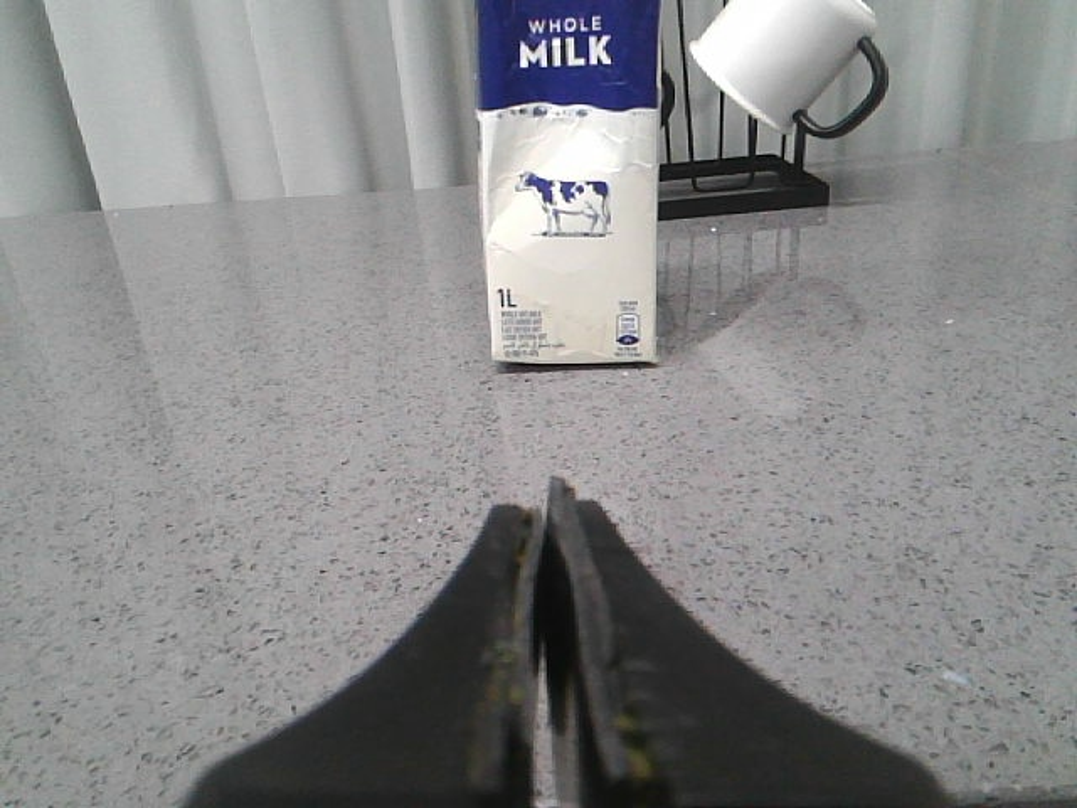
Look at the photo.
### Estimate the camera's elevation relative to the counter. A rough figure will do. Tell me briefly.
The camera is at 15 centimeters.

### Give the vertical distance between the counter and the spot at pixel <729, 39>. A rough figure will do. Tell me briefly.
Its height is 12 centimeters.

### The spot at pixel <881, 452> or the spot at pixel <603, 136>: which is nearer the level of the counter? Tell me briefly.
The spot at pixel <881, 452> is lower.

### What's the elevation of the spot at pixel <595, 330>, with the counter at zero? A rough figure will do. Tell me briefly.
Its height is 2 centimeters.

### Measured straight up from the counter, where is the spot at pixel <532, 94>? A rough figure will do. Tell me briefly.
Its height is 12 centimeters.

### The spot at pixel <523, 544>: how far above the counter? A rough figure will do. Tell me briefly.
Its height is 9 centimeters.

